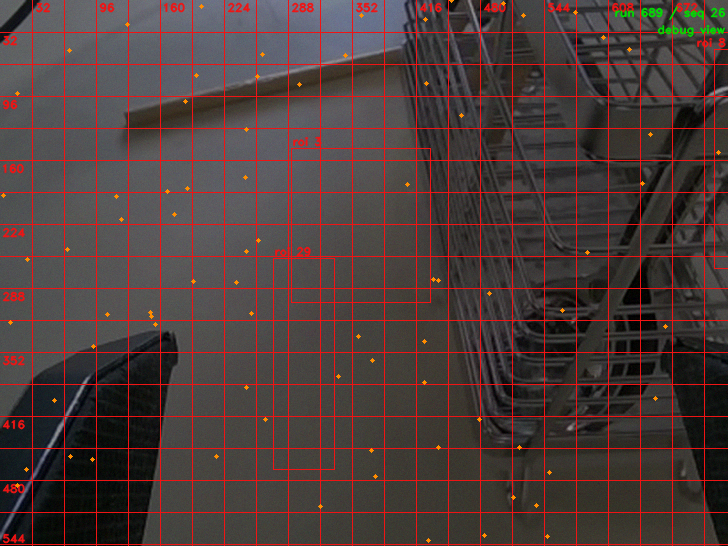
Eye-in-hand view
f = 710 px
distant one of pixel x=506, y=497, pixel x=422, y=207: pixel x=422, y=207
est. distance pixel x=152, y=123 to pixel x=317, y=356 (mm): 155
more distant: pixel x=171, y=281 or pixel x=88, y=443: pixel x=171, y=281
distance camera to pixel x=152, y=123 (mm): 331
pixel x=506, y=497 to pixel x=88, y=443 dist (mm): 173
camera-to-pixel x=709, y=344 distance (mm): 99
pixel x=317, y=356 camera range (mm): 249
